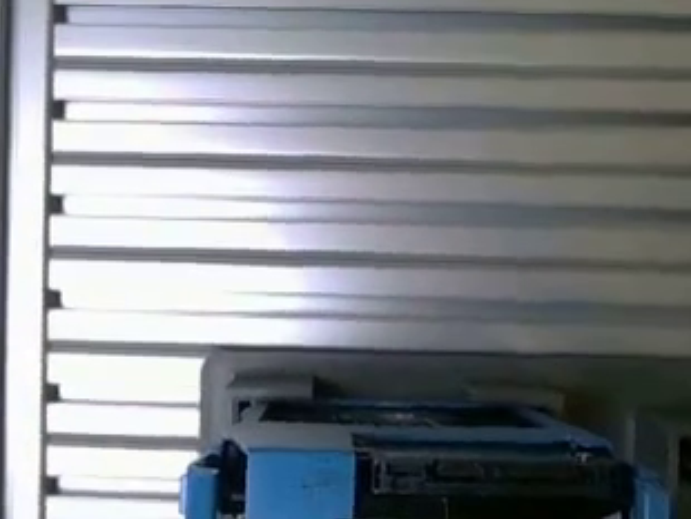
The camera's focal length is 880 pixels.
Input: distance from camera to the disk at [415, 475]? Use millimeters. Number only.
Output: 214
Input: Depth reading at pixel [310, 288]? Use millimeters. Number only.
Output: 370
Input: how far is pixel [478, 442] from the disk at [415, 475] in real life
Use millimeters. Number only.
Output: 37
